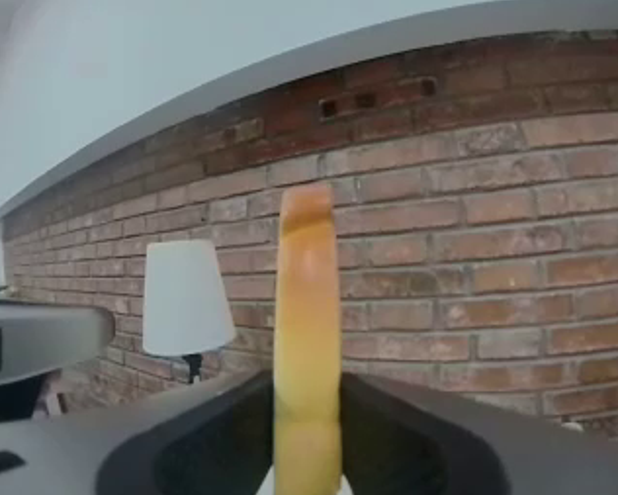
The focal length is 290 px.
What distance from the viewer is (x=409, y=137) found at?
1.573ft

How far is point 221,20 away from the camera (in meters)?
0.466

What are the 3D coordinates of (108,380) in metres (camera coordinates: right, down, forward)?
(-0.689, 0.463, 0.875)

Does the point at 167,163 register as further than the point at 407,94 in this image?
Yes

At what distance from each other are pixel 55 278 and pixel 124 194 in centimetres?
61.7

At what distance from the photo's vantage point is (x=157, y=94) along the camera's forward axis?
536 millimetres

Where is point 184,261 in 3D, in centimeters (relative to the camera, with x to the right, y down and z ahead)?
(-18.7, 2.2, 43.1)

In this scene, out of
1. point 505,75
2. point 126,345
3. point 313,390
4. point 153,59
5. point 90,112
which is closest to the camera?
point 313,390

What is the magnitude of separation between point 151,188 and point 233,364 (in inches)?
19.78

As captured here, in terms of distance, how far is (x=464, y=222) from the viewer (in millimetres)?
450

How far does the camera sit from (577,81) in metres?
0.350

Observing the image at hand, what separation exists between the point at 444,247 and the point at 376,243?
0.118 meters

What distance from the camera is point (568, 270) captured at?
0.383 m

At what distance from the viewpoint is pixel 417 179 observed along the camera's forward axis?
479 millimetres

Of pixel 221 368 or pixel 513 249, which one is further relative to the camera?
pixel 221 368

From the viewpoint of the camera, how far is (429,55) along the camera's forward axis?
17.77 inches

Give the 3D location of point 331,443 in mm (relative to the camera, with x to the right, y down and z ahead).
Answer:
(7, 68, 93)

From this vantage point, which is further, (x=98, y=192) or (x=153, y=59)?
(x=98, y=192)

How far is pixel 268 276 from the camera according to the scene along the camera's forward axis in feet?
1.976

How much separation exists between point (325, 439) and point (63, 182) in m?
1.355

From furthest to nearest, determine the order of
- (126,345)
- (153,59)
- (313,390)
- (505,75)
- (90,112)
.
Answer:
(126,345) → (90,112) → (153,59) → (505,75) → (313,390)

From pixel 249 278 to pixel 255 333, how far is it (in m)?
0.118

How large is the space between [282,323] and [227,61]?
521 millimetres
